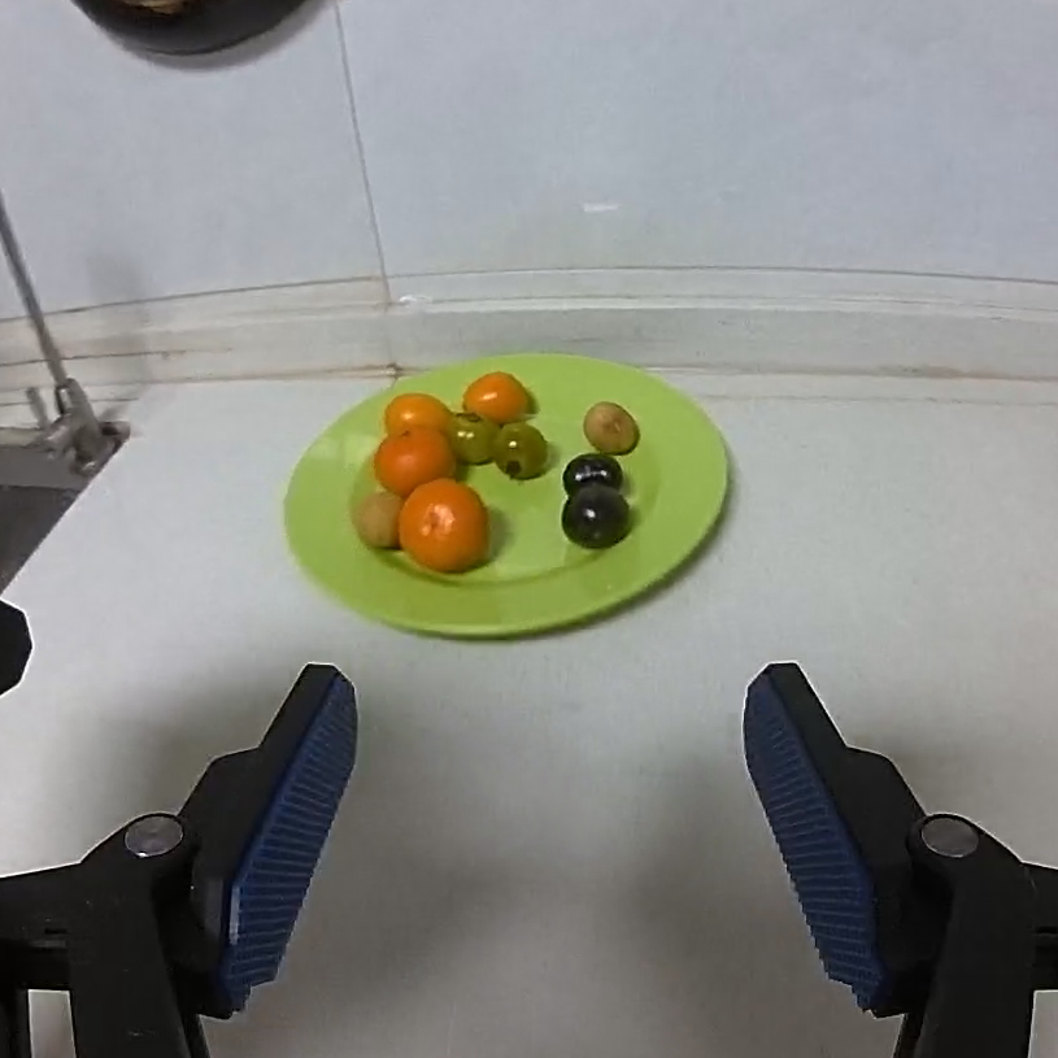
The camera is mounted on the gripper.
Planning a pinch grasp on the large orange at (x=442, y=516): how wide is it?
0.040 meters.
Estimate the distance from the camera to the green plate.
0.339 meters.
So how far away from us is the large orange at (x=442, y=516) in this picture?
0.340 meters.
